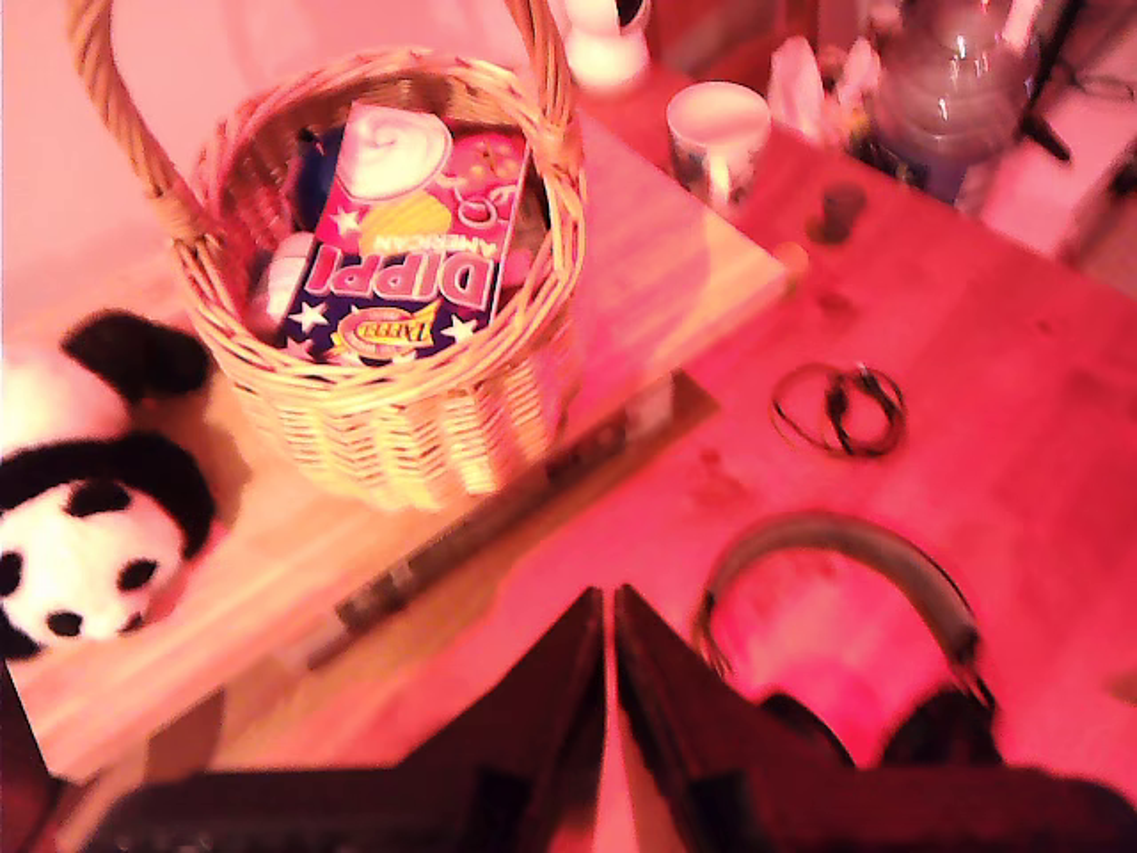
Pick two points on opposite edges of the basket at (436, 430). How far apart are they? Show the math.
True size ~ 21.4 cm
Edge pixels: (325, 68), (325, 487)
Apparent size = 487 - 68 = 419 px
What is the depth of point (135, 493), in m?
0.368
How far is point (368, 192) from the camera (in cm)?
37.0
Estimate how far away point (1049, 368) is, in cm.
60.7
